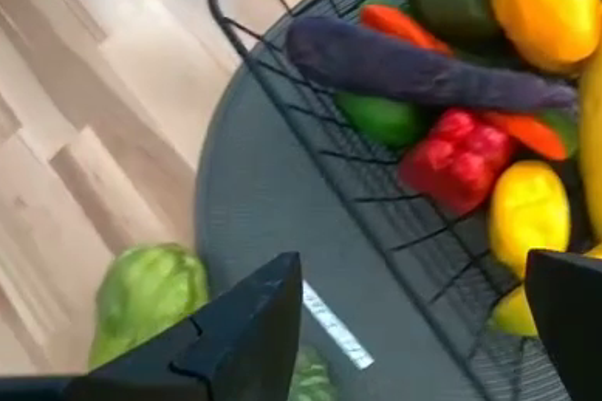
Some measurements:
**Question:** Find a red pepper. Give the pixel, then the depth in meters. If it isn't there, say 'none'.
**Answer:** (x=454, y=161), 0.28 meters

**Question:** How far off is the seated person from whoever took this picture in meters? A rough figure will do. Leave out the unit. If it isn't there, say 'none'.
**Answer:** none

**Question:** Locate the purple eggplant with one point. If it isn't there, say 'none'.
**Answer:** (x=423, y=67)

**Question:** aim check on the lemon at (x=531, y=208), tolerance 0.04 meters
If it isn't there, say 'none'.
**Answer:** No.

